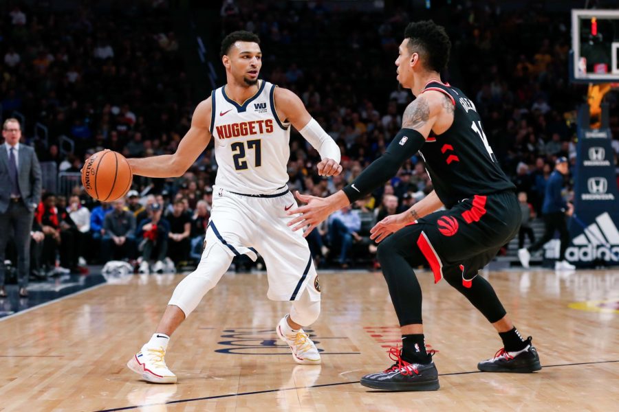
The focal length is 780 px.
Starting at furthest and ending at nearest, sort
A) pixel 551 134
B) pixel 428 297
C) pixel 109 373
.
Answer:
1. pixel 551 134
2. pixel 428 297
3. pixel 109 373

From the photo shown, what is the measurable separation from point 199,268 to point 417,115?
178 centimetres

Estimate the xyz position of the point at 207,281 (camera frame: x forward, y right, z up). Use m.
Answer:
(5.14, -0.67, -0.50)

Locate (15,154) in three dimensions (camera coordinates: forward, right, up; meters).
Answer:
(9.78, -3.67, 0.65)

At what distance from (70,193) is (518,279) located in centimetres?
1035

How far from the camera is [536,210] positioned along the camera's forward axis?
1770 cm

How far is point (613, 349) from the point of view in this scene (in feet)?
19.5

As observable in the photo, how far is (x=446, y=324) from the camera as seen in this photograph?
756 cm

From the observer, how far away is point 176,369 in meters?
5.30

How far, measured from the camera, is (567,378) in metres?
4.84

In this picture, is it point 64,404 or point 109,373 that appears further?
point 109,373

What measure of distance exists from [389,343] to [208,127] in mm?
2328

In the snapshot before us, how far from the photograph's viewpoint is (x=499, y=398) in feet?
14.0

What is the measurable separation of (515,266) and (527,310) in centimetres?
755

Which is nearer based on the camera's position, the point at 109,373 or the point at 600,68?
the point at 109,373

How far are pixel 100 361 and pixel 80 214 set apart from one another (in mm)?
11177

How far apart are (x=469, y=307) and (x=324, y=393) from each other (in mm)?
4918

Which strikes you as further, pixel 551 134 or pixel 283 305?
pixel 551 134

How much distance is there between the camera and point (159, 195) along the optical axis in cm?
1688

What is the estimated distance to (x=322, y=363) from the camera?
5.54 metres

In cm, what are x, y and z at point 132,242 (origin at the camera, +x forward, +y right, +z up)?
(1548, -350, -73)

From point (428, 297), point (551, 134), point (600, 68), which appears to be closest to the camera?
point (428, 297)

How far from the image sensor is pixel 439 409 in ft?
13.1
